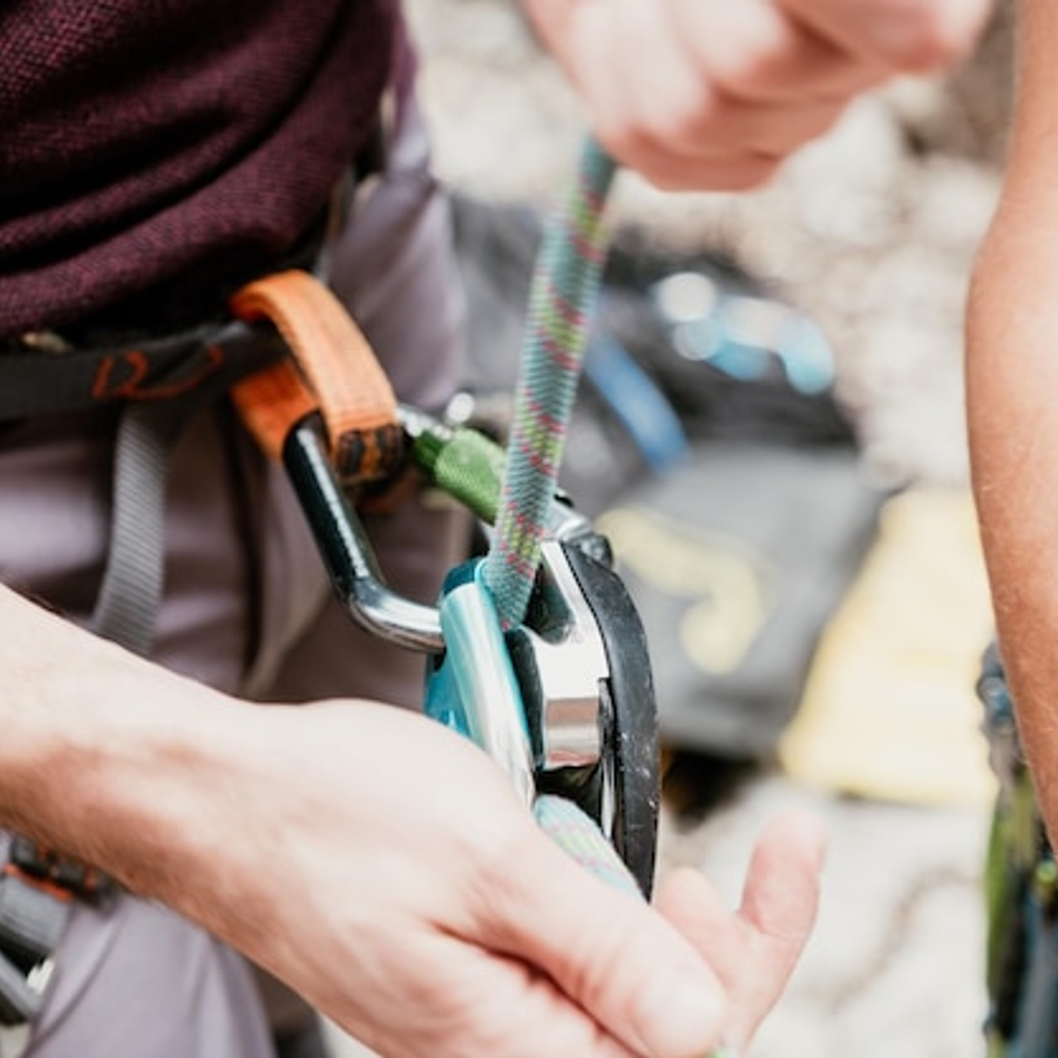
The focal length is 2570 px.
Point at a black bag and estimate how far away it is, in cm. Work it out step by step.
Pixel: (693, 465)
Endpoints: (526, 206), (800, 698)
Apparent size = sqrt((800 - 526)^2 + (698 - 206)^2) = 563 px
Real size: about 27.3 cm
Depth = focal length * real size / apparent size = 2570 * 27.3 / 563 = 124.6 cm
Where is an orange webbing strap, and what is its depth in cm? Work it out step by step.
Pixel: (320, 379)
Endpoints: (262, 280), (379, 480)
Apparent size = sqrt((379 - 262)^2 + (480 - 280)^2) = 232 px
Real size: about 5.7 cm
Depth = focal length * real size / apparent size = 2570 * 5.7 / 232 = 63.1 cm
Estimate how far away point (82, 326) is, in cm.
63.4
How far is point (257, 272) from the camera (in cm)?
66.8
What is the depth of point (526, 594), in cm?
51.6
